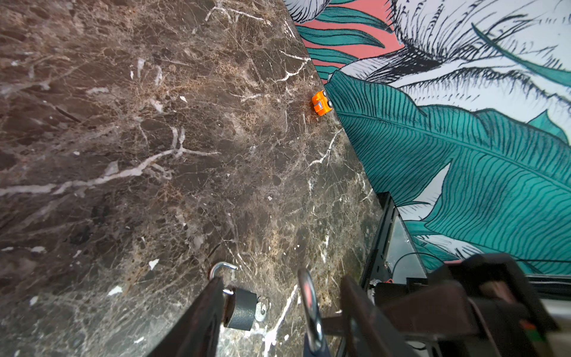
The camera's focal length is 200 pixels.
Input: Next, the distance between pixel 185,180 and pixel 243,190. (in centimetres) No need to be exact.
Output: Roughly 7 cm
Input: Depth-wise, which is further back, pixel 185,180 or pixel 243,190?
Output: Pixel 243,190
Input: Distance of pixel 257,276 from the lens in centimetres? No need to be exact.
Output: Roughly 24 cm
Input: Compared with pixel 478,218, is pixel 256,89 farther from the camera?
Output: No
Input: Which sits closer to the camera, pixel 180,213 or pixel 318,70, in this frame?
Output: Pixel 180,213
